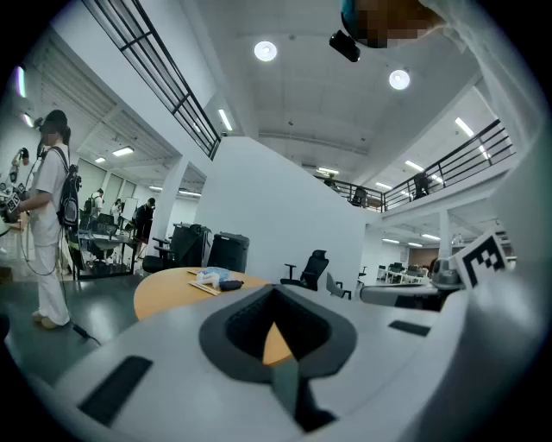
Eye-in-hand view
**What depth does the camera see the table located at (168, 292) at? Give it in metres.**
Maybe 0.5 meters.

**Which has more distance from the camera: point (363, 113) or point (266, 114)?**
It would be point (266, 114).

**I need to know which is nearer the camera, point (211, 191) or point (291, 266).**
Point (291, 266), it seems.

**Please report the distance between the lens and point (215, 230). Give it in metres.**
Its depth is about 2.7 meters.

**Looking at this photo, would you say point (220, 113) is nearer to the camera than point (242, 178)?**
no

**Straight-line distance, the table located at (168, 292) to point (220, 113)? Give it in metres.**
Looks like 6.0 meters.

